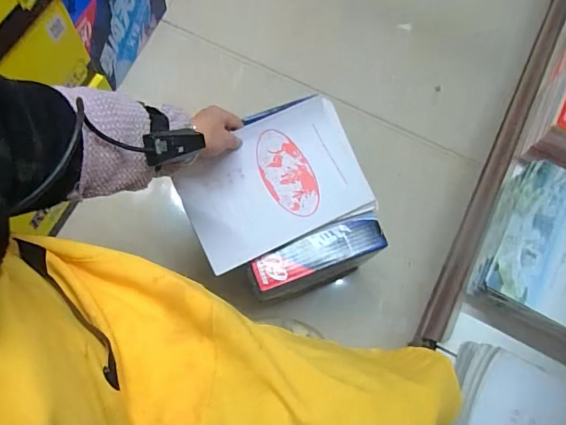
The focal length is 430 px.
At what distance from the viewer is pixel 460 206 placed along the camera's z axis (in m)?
0.917

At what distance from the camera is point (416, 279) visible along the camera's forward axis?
2.995 feet

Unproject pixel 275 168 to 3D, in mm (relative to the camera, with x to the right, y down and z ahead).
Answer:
(-14, -66, 652)

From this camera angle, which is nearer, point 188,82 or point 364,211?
point 364,211

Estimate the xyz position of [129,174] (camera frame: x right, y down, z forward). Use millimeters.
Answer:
(-163, -41, 441)

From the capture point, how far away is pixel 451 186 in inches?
36.48

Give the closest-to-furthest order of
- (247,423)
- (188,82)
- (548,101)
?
1. (247,423)
2. (548,101)
3. (188,82)

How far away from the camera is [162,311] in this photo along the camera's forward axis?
0.367 m

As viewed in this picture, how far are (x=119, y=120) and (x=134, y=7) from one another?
525 mm

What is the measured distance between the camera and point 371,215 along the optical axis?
660 mm

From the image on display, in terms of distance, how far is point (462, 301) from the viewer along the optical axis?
62.9 centimetres

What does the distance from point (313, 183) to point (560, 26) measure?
1.939 ft

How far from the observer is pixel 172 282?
1.190 feet

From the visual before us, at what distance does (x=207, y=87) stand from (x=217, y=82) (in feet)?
0.085

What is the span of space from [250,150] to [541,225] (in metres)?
0.410

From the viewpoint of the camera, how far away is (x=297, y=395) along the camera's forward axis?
1.066 ft

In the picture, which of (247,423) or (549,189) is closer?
(247,423)

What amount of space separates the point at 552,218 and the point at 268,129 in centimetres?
40.9

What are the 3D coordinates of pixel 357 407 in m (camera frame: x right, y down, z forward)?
(0.057, 0.153, 0.334)

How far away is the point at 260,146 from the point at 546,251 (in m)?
0.412

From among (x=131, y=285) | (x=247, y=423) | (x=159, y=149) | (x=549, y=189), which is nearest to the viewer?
(x=247, y=423)

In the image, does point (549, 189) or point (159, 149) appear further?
point (549, 189)

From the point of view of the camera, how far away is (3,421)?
0.174 m
